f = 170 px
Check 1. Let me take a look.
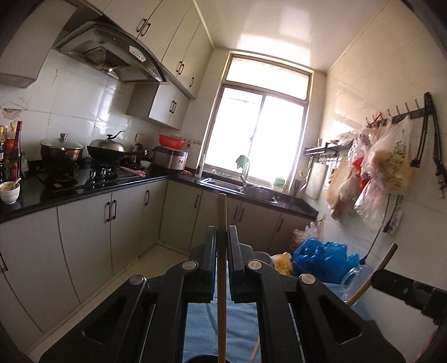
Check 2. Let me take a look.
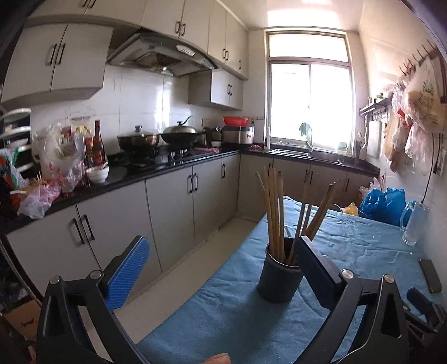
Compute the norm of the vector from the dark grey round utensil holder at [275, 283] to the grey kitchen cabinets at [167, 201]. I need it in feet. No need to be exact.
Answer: 3
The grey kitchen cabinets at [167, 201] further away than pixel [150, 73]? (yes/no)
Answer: no
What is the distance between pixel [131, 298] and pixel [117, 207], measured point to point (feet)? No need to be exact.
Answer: 2
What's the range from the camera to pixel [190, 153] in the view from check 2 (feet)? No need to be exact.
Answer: 4
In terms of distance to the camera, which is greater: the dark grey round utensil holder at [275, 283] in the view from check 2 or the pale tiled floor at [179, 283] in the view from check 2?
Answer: pale tiled floor
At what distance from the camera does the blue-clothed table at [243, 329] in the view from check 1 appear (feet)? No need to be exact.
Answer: 1
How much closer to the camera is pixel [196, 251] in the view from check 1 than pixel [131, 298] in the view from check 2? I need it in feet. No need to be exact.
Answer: 2
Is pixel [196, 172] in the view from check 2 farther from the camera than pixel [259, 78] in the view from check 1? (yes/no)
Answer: no
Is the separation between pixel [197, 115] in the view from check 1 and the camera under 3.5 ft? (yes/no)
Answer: no
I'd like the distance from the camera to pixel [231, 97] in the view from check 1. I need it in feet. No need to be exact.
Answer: 7
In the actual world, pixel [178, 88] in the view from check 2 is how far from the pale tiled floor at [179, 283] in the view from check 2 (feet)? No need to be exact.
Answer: 6
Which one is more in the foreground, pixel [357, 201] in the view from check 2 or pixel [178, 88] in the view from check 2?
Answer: pixel [357, 201] in the view from check 2
